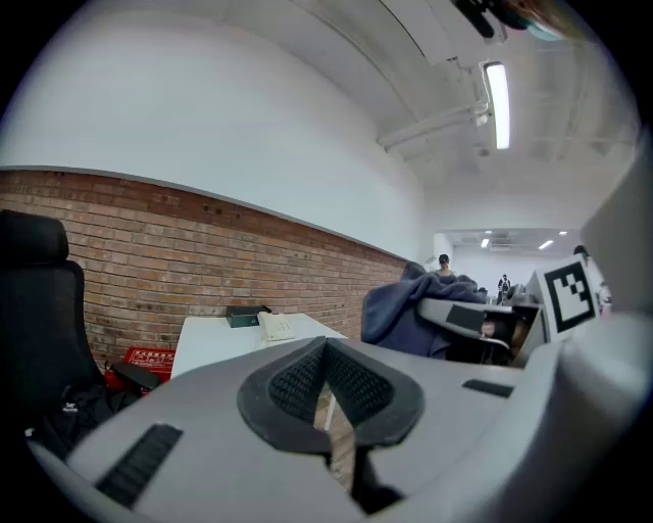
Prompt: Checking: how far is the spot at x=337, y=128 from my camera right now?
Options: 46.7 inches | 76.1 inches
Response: 46.7 inches

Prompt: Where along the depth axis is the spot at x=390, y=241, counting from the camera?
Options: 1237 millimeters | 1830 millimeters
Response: 1830 millimeters

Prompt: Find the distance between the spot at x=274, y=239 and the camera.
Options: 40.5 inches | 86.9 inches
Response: 40.5 inches

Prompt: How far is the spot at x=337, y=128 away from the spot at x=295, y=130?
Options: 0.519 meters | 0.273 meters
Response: 0.519 meters

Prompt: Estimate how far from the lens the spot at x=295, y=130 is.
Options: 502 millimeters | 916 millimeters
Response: 916 millimeters

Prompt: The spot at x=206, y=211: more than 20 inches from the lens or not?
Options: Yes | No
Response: Yes

